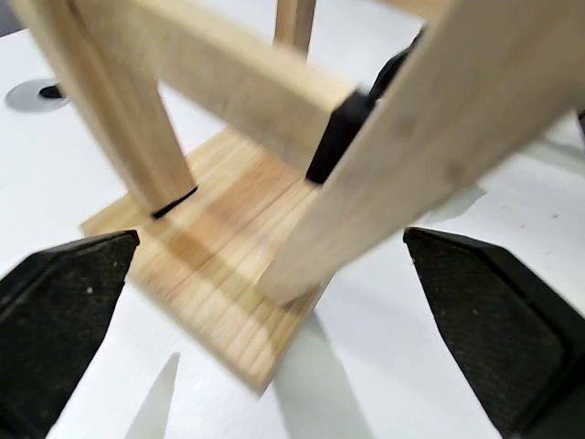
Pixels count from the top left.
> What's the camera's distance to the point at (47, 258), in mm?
62 millimeters
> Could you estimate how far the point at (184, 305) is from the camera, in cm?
16.0 centimeters
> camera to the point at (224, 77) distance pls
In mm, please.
80 millimeters
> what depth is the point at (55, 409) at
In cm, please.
6.1 centimeters
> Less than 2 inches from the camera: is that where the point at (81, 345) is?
no
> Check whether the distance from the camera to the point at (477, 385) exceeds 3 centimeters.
yes
